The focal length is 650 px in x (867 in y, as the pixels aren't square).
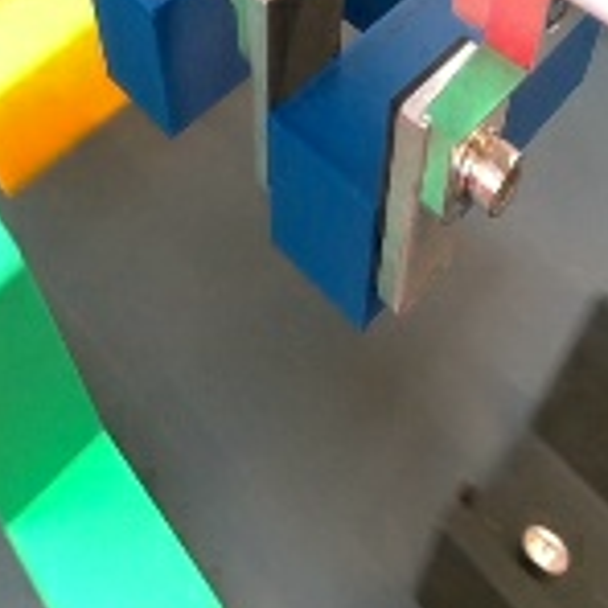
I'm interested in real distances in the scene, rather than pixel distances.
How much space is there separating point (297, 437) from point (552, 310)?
0.336 ft

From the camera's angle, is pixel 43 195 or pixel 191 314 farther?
pixel 43 195

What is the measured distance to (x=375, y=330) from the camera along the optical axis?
0.24 meters

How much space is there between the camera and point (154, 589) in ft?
0.50

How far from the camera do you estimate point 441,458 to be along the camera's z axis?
0.21 meters

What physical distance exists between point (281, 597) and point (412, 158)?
11.7cm

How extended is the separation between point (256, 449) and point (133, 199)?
0.10 metres

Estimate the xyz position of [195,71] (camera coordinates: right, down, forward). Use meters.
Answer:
(-0.032, -0.051, 0.192)

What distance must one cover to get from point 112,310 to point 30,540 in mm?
95

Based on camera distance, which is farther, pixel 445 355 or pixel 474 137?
pixel 445 355

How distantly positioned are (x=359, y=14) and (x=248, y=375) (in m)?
0.10

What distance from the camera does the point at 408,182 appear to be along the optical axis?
127 millimetres

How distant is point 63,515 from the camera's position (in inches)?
6.29

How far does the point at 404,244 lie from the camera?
0.445 feet

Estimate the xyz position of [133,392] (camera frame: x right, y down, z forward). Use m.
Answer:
(-0.060, 0.024, 0.227)

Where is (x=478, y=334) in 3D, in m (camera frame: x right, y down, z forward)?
(0.064, 0.009, 0.235)

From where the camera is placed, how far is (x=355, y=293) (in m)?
0.16

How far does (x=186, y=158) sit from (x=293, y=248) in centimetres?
12.3

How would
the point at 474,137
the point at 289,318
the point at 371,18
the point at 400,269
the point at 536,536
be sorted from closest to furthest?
the point at 474,137, the point at 400,269, the point at 536,536, the point at 371,18, the point at 289,318

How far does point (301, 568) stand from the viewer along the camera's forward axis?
0.20 metres

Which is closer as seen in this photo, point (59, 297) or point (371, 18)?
point (371, 18)

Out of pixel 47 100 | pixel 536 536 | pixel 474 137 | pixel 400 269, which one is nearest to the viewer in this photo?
pixel 474 137

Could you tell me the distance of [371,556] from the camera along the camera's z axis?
19.9 centimetres
